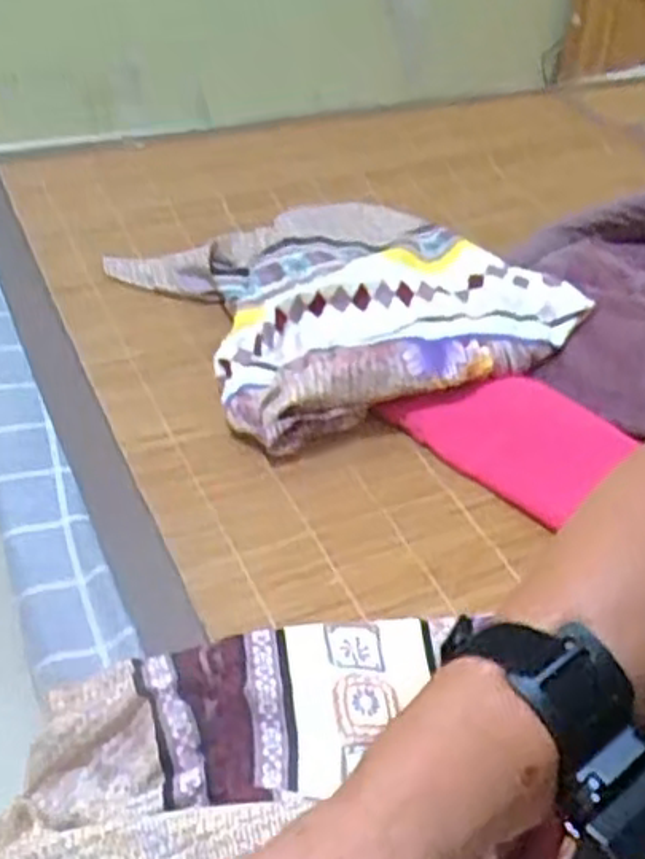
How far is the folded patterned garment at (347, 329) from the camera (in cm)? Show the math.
Edges: (104, 261), (593, 304)
Actual span ≈ 48.3 cm
Span in pixels = √((593 − 104)² + (304 − 261)²) = 491 px
Focal length ≈ 930 px
Depth = focal length × actual span ÷ span in pixels = 930 × 48.3 ÷ 491 = 91.5 cm
